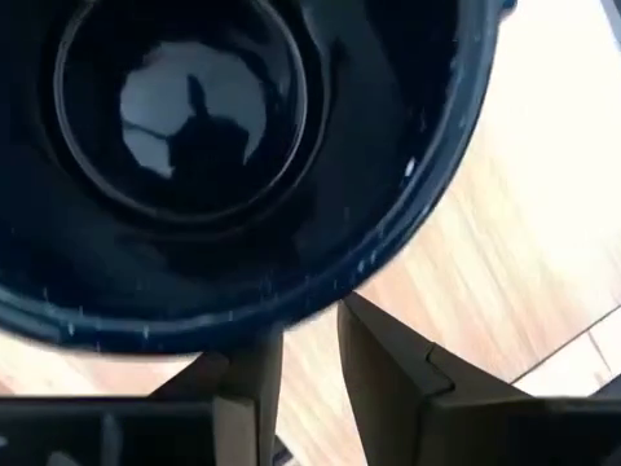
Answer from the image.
<question>What's the distance from my viewpoint to point (309, 346)? (Unit: m) Answer in JSON.</question>
<answer>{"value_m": 0.165}</answer>
<question>What's the z-distance of point (527, 189) from the camera? (Unit: m) Answer in JSON.</question>
<answer>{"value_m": 0.176}</answer>
<question>How much is the distance from point (384, 448) to point (527, 189)? (Unit: m) Answer in JSON.</question>
<answer>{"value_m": 0.133}</answer>
<question>How far does the camera sit from point (384, 448)? (Unit: m) Answer in JSON.</question>
<answer>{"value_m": 0.081}</answer>
<question>Tell me the distance from the camera to point (440, 354). (Unit: m) Answer in JSON.</question>
<answer>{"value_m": 0.074}</answer>
<question>Which is farther away in this picture, point (211, 352) or point (480, 273)? Answer in JSON.</question>
<answer>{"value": "point (480, 273)"}</answer>
<question>From the camera, how far is point (567, 106)? (Unit: m) Answer in JSON.</question>
<answer>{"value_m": 0.175}</answer>
